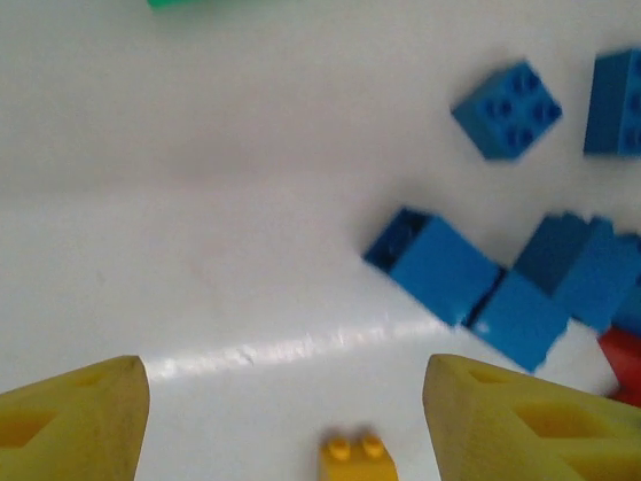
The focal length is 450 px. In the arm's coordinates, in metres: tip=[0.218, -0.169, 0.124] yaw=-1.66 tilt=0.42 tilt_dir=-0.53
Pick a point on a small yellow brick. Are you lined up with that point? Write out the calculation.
Small yellow brick: pixel (358, 462)
Going straight down, the gripper lands at: (239, 274)
Offset right in the picture ≈ 0.051 m
Offset up in the picture ≈ -0.087 m
Picture right, in the arm's axes = (cos(yaw), sin(yaw)) = (cos(-1.66), sin(-1.66)) = (-0.089, -0.996)
Picture up, in the arm's axes = (-sin(yaw), cos(yaw)) = (0.996, -0.089)
Move = offset right · picture right + offset up · picture up = 0.051 · (-0.089, -0.996) + (-0.087) · (0.996, -0.089) = (-0.091, -0.043) m
Goal = tip + move = (0.218, -0.169) + (-0.091, -0.043) = (0.127, -0.212) m
Length of the move = √((-0.091)² + (-0.043)²) = 0.101 m
Lined up (within 0.02 m)? 0.101 ≥ 0.02, so no
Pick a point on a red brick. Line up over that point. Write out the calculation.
Red brick: pixel (624, 366)
Going straight down, the gripper lands at: (239, 274)
Offset right in the picture ≈ 0.192 m
Offset up in the picture ≈ -0.056 m
Picture right, in the arm's axes = (cos(yaw), sin(yaw)) = (cos(-1.66), sin(-1.66)) = (-0.089, -0.996)
Picture up, in the arm's axes = (-sin(yaw), cos(yaw)) = (0.996, -0.089)
Move = offset right · picture right + offset up · picture up = 0.192 · (-0.089, -0.996) + (-0.056) · (0.996, -0.089) = (-0.073, -0.186) m
Goal = tip + move = (0.218, -0.169) + (-0.073, -0.186) = (0.145, -0.355) m
Length of the move = √((-0.073)² + (-0.186)²) = 0.200 m
Lined up before the move (within 0.02 m)? 0.200 ≥ 0.02, so no
